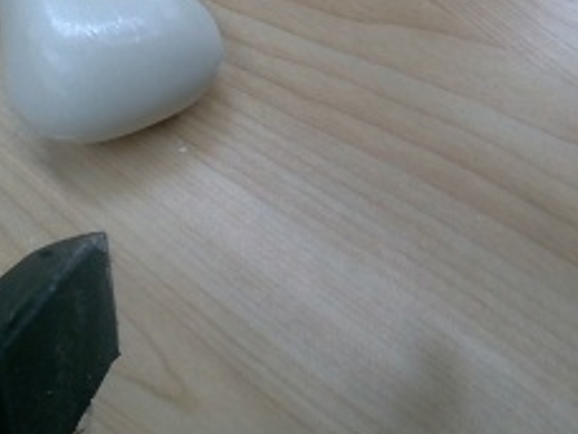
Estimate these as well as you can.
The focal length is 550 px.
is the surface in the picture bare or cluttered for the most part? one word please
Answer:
bare
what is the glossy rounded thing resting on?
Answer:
it's resting on a light wood-grain surface.
How far off is the point seen at 92,21 from whoever took this picture? Answer in a sentence.
Answer:
From the lens, the point seen at 92,21 is about 12.0 cm away.
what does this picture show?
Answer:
a smooth, shiny white rounded object on a light wood-grain surface, with a dark gripper finger poking in at the lower left.
